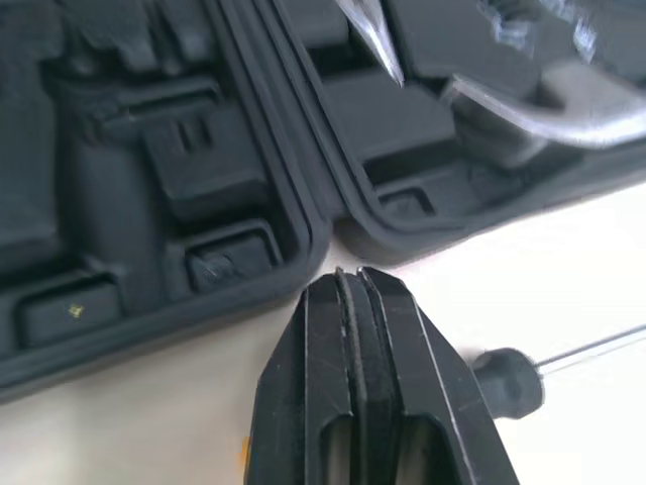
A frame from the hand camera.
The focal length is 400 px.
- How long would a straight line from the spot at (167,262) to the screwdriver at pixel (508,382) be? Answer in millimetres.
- 106 millimeters.
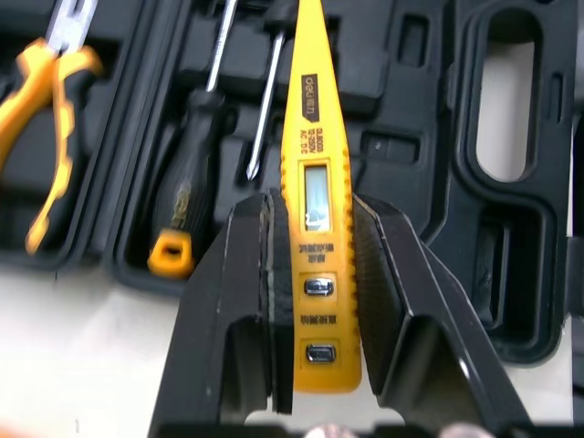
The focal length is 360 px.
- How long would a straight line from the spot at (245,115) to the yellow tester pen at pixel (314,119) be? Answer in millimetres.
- 95 millimeters.
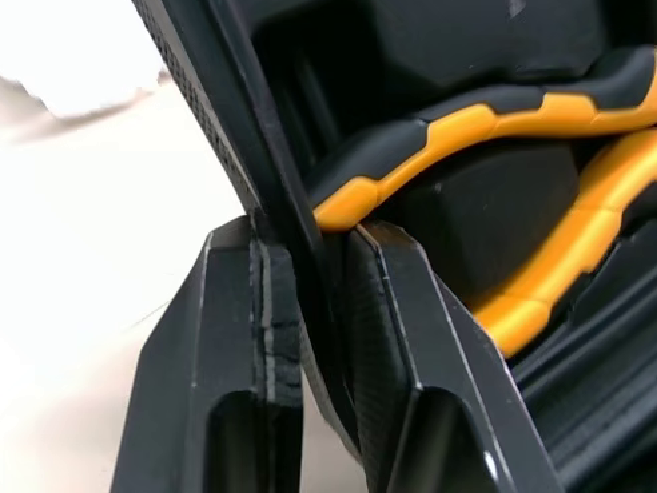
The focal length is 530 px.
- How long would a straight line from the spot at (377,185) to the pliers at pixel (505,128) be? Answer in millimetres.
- 27 millimeters.
